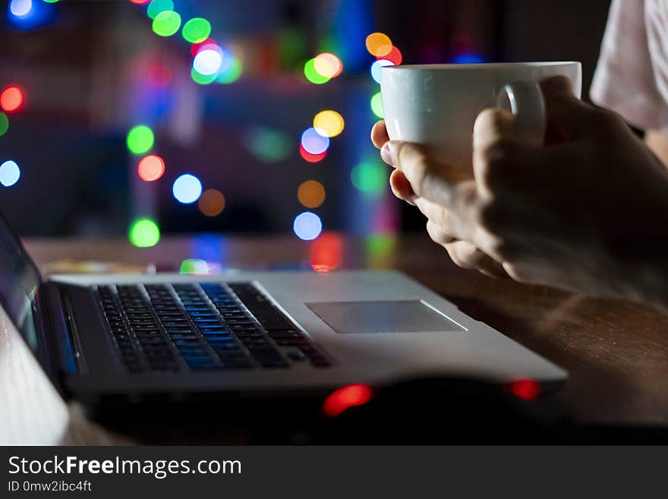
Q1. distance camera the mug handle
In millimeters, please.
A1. 714

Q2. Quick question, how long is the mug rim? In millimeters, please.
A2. 108

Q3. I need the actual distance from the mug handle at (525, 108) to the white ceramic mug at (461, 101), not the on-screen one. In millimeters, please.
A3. 57

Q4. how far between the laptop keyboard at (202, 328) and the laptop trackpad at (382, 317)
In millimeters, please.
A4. 130

